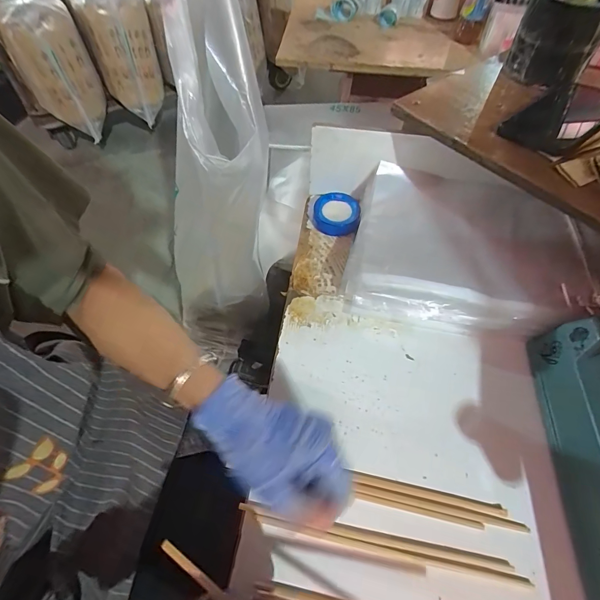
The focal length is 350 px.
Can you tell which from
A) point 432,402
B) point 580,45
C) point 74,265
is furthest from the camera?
point 580,45

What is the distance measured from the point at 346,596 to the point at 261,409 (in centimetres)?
17.3

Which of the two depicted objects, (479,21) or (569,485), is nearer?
(569,485)

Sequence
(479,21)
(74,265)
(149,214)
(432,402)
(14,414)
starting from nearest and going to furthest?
(14,414), (74,265), (432,402), (479,21), (149,214)

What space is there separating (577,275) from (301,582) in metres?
0.444

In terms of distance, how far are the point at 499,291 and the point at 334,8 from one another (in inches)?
41.37

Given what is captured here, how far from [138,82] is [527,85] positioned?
1.233 meters

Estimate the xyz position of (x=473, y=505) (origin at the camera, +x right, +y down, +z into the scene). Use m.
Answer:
(0.162, 0.191, 0.326)

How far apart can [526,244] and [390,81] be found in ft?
2.219

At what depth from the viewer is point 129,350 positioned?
0.975ft

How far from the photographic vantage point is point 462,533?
0.314m

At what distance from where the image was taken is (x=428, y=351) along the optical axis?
1.352 ft

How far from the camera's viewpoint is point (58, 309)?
29.8 cm

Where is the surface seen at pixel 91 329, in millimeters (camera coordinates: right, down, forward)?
(-182, 25, 310)

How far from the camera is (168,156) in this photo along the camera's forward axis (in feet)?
4.510

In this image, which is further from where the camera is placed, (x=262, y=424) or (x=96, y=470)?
(x=96, y=470)

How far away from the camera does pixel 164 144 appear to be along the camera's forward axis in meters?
1.468

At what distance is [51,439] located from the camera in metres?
0.262

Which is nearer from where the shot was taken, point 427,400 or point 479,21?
point 427,400

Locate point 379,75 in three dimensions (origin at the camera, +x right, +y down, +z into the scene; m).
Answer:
(0.205, -0.574, 0.879)

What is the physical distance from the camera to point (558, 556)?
31.3 cm

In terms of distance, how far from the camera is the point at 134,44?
1178 mm

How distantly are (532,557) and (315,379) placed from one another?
246 mm
